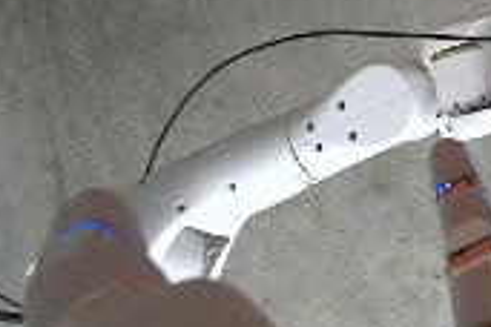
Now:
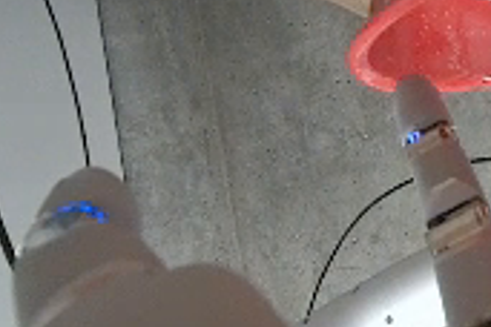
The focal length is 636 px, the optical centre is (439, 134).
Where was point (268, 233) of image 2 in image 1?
[97, 92]
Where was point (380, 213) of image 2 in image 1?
[225, 78]
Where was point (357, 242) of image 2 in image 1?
[199, 106]
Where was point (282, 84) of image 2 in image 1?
out of view
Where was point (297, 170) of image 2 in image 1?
[131, 25]
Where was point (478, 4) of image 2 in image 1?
out of view
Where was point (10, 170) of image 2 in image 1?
out of view
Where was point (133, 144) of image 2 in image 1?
out of view
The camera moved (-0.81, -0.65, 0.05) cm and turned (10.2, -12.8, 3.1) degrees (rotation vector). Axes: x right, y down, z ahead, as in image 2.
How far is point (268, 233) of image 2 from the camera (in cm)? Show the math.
In image 1: (97, 92)
Lens distortion: small, but non-square pixels can throw off triangulation
Depth ~ 117.5 cm
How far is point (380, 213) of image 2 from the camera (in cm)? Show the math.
In image 1: (225, 78)
Lens distortion: small, but non-square pixels can throw off triangulation
Depth ~ 107.2 cm
